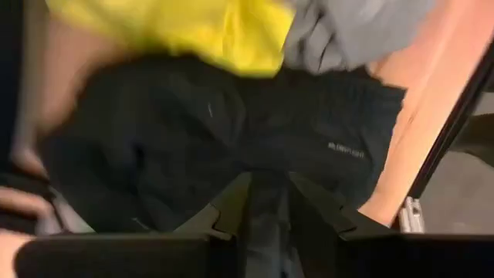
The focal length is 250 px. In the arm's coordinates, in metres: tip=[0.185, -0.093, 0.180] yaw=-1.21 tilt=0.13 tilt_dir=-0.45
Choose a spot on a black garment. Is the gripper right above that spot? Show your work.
Black garment: pixel (175, 124)
Spot straight below the gripper: (243, 120)
Offset right in the image ~ -0.072 m
Offset up in the image ~ -0.003 m
Image right, in the arm's axes = (cos(yaw), sin(yaw)) = (cos(-1.21), sin(-1.21)) = (0.353, -0.936)
Image up, in the arm's axes = (-sin(yaw), cos(yaw)) = (0.936, 0.353)
Move = offset right * image right + offset up * image up = -0.072 * (0.353, -0.936) + (-0.003) * (0.936, 0.353) = (-0.028, 0.066) m
Target = tip + move = (0.185, -0.093) + (-0.028, 0.066) = (0.157, -0.027) m
Length of the move = sqrt((-0.028)**2 + 0.066**2) = 0.072 m
Lined up (within 0.02 m)? 0.072 >= 0.02, so no
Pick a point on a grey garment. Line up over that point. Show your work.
Grey garment: pixel (347, 32)
Spot straight below the gripper: (243, 120)
Offset right in the image ~ 0.095 m
Offset up in the image ~ 0.086 m
Image right, in the arm's axes = (cos(yaw), sin(yaw)) = (cos(-1.21), sin(-1.21)) = (0.353, -0.936)
Image up, in the arm's axes = (-sin(yaw), cos(yaw)) = (0.936, 0.353)
Move = offset right * image right + offset up * image up = 0.095 * (0.353, -0.936) + 0.086 * (0.936, 0.353) = (0.114, -0.059) m
Target = tip + move = (0.185, -0.093) + (0.114, -0.059) = (0.299, -0.152) m
Length of the move = sqrt(0.114**2 + (-0.059)**2) = 0.128 m
Lined up to begin with (within 0.02 m)? 0.128 >= 0.02, so no
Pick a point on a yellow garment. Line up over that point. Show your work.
Yellow garment: pixel (232, 31)
Spot straight below the gripper: (243, 120)
Offset right in the image ~ -0.011 m
Offset up in the image ~ 0.087 m
Image right, in the arm's axes = (cos(yaw), sin(yaw)) = (cos(-1.21), sin(-1.21)) = (0.353, -0.936)
Image up, in the arm's axes = (-sin(yaw), cos(yaw)) = (0.936, 0.353)
Move = offset right * image right + offset up * image up = -0.011 * (0.353, -0.936) + 0.087 * (0.936, 0.353) = (0.078, 0.041) m
Target = tip + move = (0.185, -0.093) + (0.078, 0.041) = (0.263, -0.052) m
Length of the move = sqrt(0.078**2 + 0.041**2) = 0.088 m
Lined up to begin with (within 0.02 m)? 0.088 >= 0.02, so no
